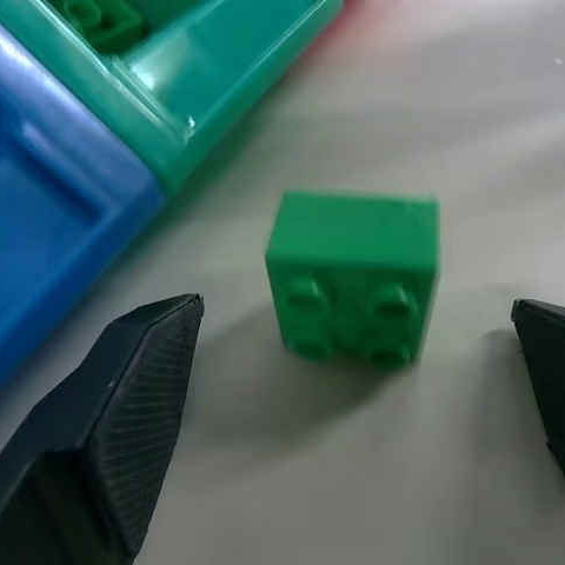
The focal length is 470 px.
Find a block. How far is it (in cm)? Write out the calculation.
Location: (353, 276)
Edges: (268, 275), (435, 285)
Size in pixels = √((435 − 268)² + (285 − 275)²) = 167 px
Actual size ≈ 3.3 cm
Depth = focal length × actual size ÷ size in pixels = 470 × 3.3 ÷ 167 = 9.3 cm
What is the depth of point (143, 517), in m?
0.068
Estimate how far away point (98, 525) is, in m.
0.061
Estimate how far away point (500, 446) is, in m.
0.098
